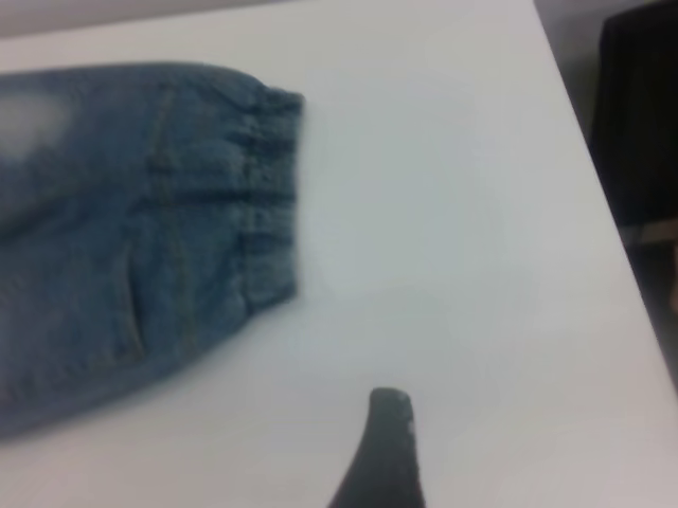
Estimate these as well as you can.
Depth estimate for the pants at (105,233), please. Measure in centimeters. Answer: Approximately 52.0 cm.
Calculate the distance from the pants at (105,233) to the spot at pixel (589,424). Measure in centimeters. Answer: Straight line: 38.1 cm.
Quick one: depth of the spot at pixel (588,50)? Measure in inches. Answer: That's 24.8 in.
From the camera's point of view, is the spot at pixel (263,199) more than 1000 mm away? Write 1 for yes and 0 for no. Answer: 0
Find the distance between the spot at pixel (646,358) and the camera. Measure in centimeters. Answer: It's roughly 41.8 cm from the lens.
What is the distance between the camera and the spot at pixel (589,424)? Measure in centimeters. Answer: The depth is 40.2 cm.
